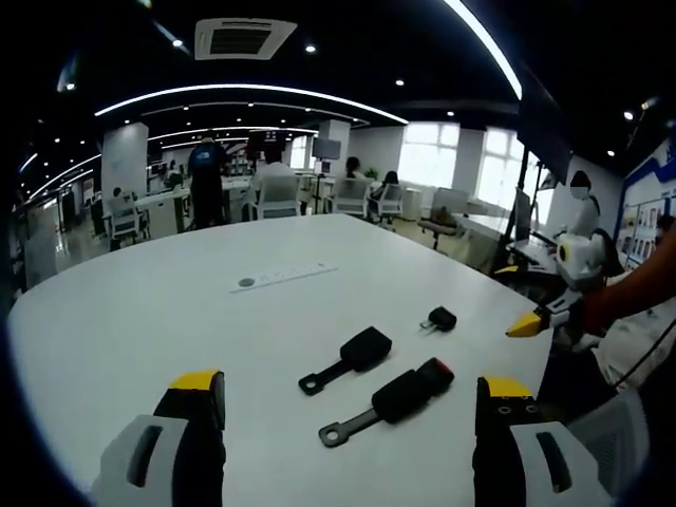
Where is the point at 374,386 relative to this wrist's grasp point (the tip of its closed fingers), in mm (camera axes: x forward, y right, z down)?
(178, 34, 108)

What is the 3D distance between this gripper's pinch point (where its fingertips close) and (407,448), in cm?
19.2

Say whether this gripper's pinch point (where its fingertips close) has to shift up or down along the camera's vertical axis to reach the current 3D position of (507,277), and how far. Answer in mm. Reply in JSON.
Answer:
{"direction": "up", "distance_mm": 49}

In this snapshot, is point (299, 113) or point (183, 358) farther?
point (299, 113)

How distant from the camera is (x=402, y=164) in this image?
213.28 inches

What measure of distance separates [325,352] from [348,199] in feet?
9.649

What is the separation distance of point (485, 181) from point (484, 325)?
190.53 inches

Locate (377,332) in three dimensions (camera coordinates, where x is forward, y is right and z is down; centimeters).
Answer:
(35.9, 4.8, 10.1)

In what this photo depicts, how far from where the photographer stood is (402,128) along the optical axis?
510.8cm

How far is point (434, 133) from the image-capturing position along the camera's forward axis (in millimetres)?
4511

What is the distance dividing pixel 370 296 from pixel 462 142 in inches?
210.49

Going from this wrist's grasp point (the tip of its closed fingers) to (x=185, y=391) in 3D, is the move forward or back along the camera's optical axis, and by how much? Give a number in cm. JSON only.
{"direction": "back", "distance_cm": 5.0}

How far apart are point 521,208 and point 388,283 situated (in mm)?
793

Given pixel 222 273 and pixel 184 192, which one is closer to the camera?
pixel 222 273

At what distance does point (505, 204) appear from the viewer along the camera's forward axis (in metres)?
3.645

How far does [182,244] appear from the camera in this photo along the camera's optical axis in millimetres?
675

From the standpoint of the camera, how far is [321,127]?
5.862 metres

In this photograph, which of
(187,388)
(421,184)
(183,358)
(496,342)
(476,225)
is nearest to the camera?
(187,388)

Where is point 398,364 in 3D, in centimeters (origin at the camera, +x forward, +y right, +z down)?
(33.5, 8.2, 15.2)

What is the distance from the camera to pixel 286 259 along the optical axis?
65.5 centimetres

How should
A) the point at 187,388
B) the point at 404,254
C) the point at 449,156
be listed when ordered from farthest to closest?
1. the point at 449,156
2. the point at 404,254
3. the point at 187,388

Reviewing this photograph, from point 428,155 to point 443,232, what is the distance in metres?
3.343

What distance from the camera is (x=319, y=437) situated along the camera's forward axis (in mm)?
211

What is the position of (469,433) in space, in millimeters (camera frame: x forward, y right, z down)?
(212, 166, 222)

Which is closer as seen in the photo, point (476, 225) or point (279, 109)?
point (476, 225)

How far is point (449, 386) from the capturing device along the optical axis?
295 mm

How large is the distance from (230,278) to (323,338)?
1.014 feet
